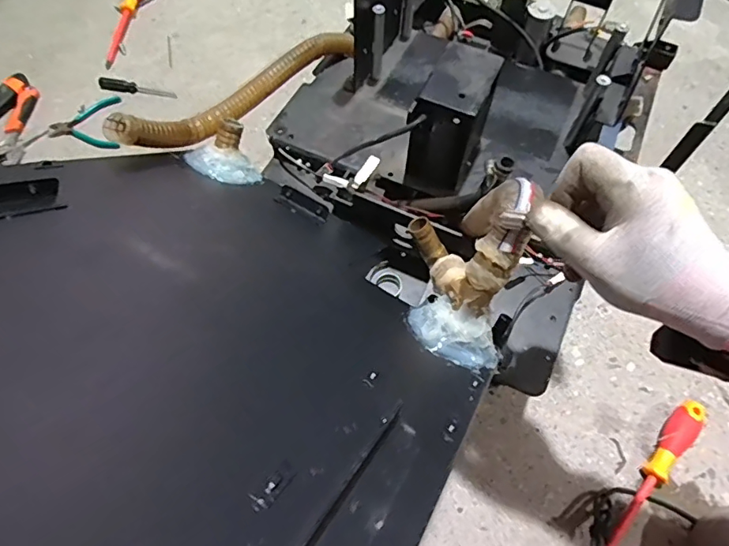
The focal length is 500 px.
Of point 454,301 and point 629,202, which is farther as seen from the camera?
point 454,301

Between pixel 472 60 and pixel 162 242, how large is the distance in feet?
1.170

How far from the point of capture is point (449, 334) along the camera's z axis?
385 millimetres

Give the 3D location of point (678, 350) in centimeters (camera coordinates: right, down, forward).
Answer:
(22.7, 5.6, 35.9)

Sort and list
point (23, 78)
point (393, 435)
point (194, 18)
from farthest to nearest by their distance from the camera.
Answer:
point (194, 18) → point (23, 78) → point (393, 435)

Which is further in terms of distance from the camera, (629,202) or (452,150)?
(452,150)

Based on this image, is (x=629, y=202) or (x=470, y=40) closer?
(x=629, y=202)

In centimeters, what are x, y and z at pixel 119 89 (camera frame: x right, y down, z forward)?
(-42.8, -32.1, 86.9)

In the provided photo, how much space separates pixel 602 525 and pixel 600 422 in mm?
128

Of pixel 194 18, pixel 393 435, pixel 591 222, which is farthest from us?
pixel 194 18

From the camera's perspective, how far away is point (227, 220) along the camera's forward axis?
0.448 m

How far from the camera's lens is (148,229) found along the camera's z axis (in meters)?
0.383

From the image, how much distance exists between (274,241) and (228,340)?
0.160 meters

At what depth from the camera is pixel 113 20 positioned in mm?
958

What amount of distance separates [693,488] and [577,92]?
0.502 meters

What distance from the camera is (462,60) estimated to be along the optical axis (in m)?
0.512

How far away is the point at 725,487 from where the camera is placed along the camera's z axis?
1.920 ft

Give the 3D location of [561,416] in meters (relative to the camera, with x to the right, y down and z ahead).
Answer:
(0.247, 0.180, 0.623)

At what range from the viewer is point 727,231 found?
2.494 feet

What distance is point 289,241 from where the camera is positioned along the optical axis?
46.0 cm

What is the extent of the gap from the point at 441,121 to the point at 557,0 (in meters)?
0.712

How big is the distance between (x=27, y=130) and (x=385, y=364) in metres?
0.814

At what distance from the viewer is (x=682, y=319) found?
0.304 metres
